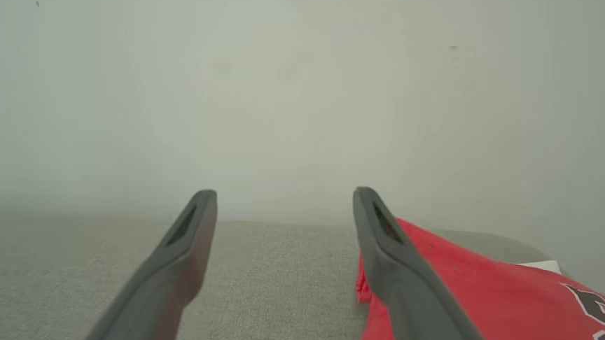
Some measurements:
1. Give me the depth of the point at (488,122). No need to be exact. Use a full sentence.
Measured from the camera, the point at (488,122) is 52 centimetres away.
2. Quick one: depth of the point at (601,221)? No need to be exact. Use a full sentence.
Along the camera's viewing axis, the point at (601,221) is 57 centimetres out.
3. For my depth test, please say which of the point at (363,40) and the point at (573,292) is the farther object. Use a full sentence.
Of the two, the point at (363,40) and the point at (573,292), the farther is the point at (363,40).
4. Please tell me the depth of the point at (103,30) as seen from the camera. No need to be exact. Tell me briefly.
The point at (103,30) is at a depth of 49 centimetres.
5. What's the depth of the point at (57,40) in this frame? No need to be exact. Use a full sentence.
The camera is separated from the point at (57,40) by 50 centimetres.
6. What's the length of the vector from the point at (420,51) to the point at (57,40)? No need to be exact. Use a full sentence.
The point at (420,51) and the point at (57,40) sit about 52 centimetres from each other.
7. depth from camera for the point at (420,51)
No need to be exact. Use a full sentence.
The distance from the camera to the point at (420,51) is 49 centimetres.
